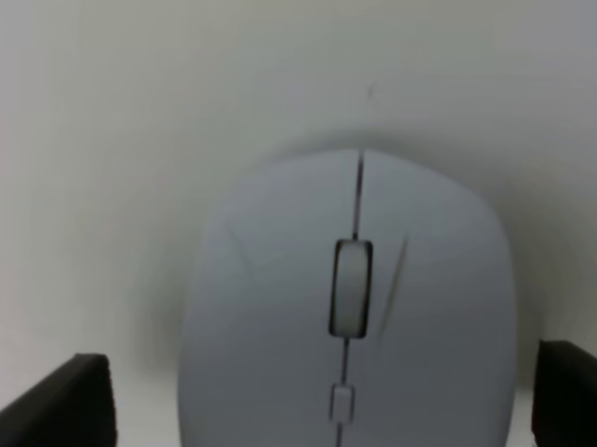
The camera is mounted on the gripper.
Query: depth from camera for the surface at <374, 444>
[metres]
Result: It's roughly 0.104 metres from the lens.
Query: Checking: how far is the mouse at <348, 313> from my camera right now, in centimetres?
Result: 10.1 centimetres, roughly.
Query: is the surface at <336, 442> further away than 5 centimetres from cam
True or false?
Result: true
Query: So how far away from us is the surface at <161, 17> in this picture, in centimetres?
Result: Depth: 11.8 centimetres.
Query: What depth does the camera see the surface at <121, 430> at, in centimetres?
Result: Roughly 14.5 centimetres from the viewpoint.
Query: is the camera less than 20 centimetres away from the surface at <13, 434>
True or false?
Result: true
